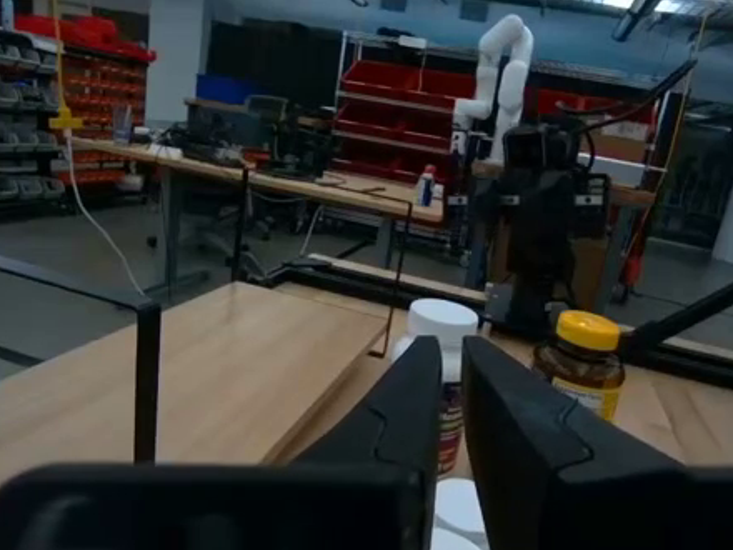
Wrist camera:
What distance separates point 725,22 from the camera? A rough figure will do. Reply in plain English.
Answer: The distance from the camera to point 725,22 comes out to 402cm.
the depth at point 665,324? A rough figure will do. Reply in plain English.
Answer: The camera is separated from point 665,324 by 69cm.
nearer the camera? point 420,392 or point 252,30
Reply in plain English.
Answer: Comparing how far point 420,392 and point 252,30 are from the camera, the nearer is point 420,392.
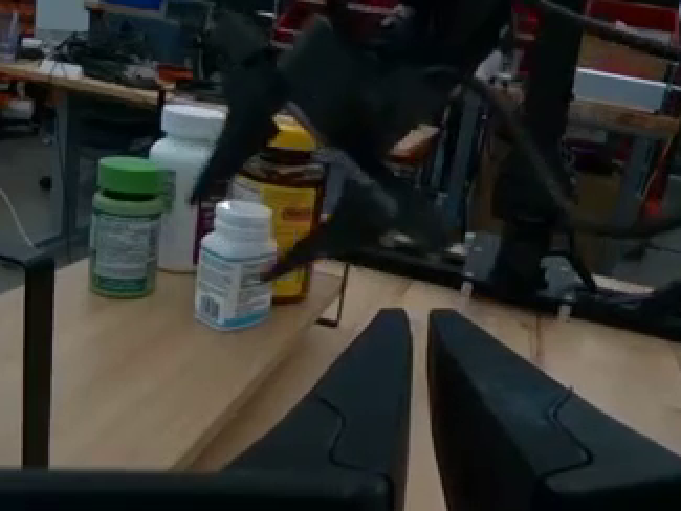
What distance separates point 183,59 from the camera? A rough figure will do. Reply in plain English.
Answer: The distance from the camera to point 183,59 comes out to 342cm.
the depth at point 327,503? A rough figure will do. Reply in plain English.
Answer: The camera is separated from point 327,503 by 4cm.
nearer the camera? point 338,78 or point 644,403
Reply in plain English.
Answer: Comparing how far point 338,78 and point 644,403 are from the camera, the nearer is point 338,78.
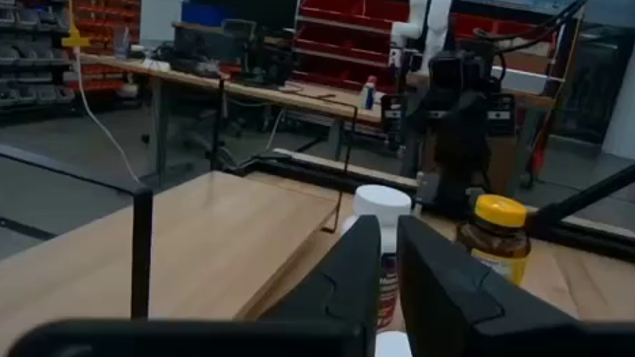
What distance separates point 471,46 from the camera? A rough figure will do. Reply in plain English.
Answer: The distance from the camera to point 471,46 comes out to 61cm.
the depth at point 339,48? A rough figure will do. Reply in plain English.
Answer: The camera is separated from point 339,48 by 357cm.
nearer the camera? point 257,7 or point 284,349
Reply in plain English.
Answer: Comparing how far point 257,7 and point 284,349 are from the camera, the nearer is point 284,349.
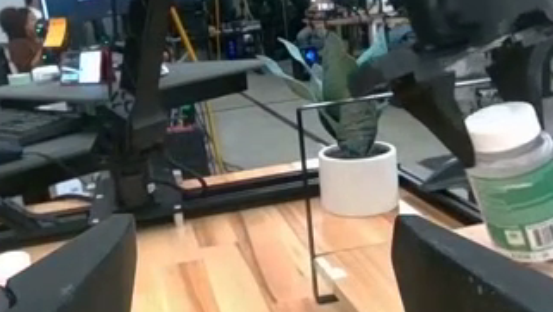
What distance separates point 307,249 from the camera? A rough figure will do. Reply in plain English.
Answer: The distance from the camera to point 307,249 comes out to 62cm.
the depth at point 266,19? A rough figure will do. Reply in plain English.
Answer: The camera is separated from point 266,19 by 493cm.
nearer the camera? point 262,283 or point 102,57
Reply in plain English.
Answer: Comparing how far point 262,283 and point 102,57 are from the camera, the nearer is point 262,283.
